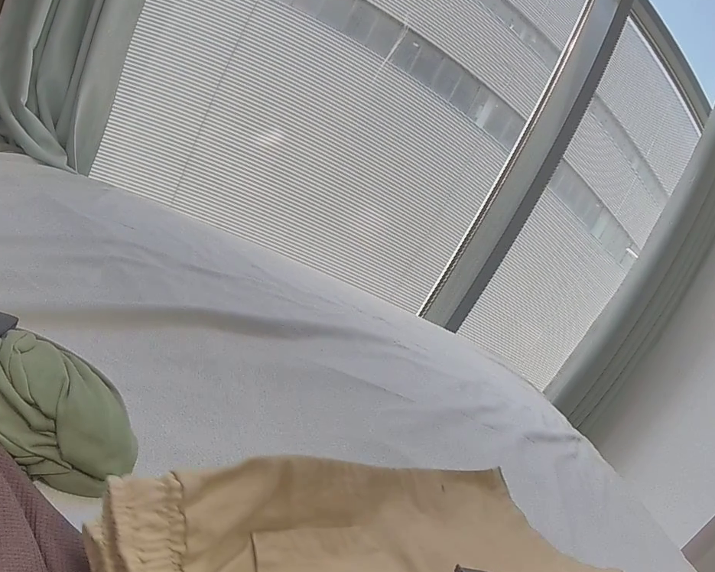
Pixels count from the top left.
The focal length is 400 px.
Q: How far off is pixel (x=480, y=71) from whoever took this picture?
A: 1.34 metres
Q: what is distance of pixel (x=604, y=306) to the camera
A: 1.76 metres
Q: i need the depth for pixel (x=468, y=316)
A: 1.53 metres
